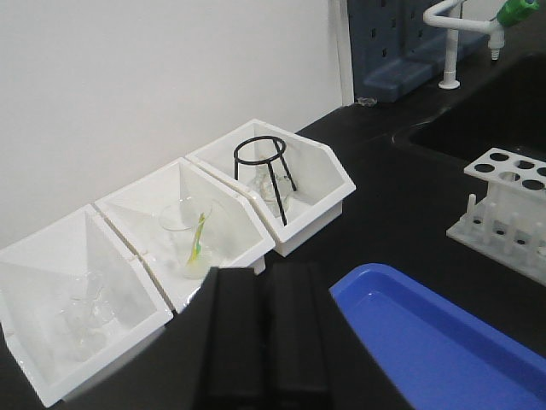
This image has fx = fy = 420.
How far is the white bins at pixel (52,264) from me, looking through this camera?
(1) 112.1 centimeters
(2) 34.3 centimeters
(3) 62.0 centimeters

(3)

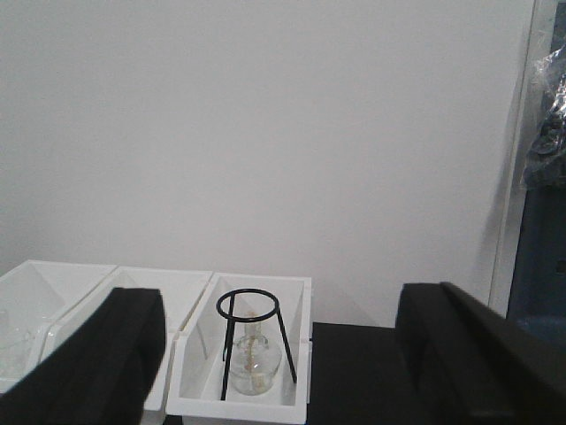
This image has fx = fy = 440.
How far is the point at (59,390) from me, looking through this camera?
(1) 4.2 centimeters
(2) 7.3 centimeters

(2)

